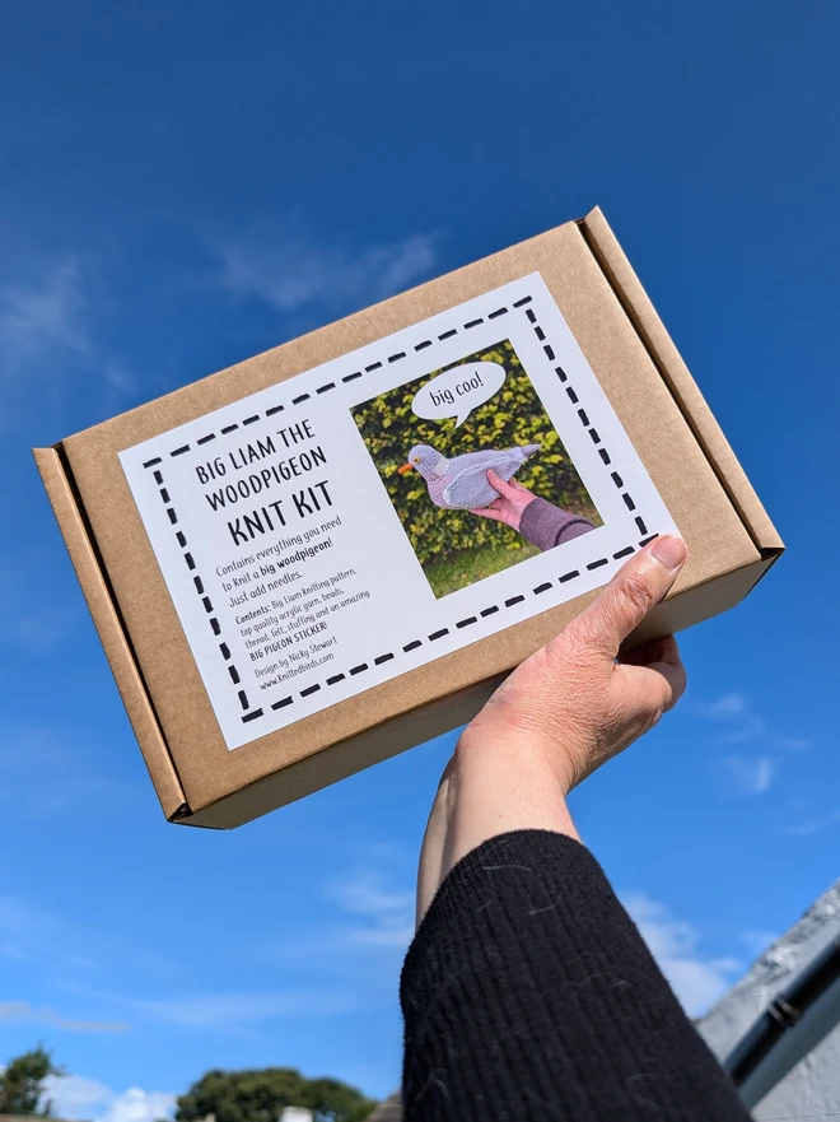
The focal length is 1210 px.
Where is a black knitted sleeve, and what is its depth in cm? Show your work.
Location: (546, 1001)
Edge pixels: (432, 907), (745, 1121)
Size in the image = sqrt((745 - 432)^2 + (1121 - 907)^2) = 379 px
Physical size ≈ 11.1 cm
Depth = focal length * physical size / size in the image = 1210 * 11.1 / 379 = 35.4 cm
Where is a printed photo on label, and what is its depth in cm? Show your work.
Location: (475, 469)
Edge pixels: (424, 377), (526, 558)
Size in the image = sqrt((526 - 424)^2 + (558 - 377)^2) = 208 px
Physical size ≈ 9.3 cm
Depth = focal length * physical size / size in the image = 1210 * 9.3 / 208 = 54.1 cm
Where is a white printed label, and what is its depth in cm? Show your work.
Location: (391, 506)
Edge pixels: (177, 605), (609, 406)
Size in the image = sqrt((609 - 177)^2 + (605 - 406)^2) = 476 px
Physical size ≈ 21.2 cm
Depth = focal length * physical size / size in the image = 1210 * 21.2 / 476 = 53.9 cm
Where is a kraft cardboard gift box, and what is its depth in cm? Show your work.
Location: (367, 526)
Edge pixels: (112, 659), (687, 373)
Size in the image = sqrt((687 - 112)^2 + (659 - 373)^2) = 642 px
Physical size ≈ 28.8 cm
Depth = focal length * physical size / size in the image = 1210 * 28.8 / 642 = 54.3 cm
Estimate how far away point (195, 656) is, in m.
0.54
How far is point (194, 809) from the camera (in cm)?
51.8
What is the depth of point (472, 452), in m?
0.54
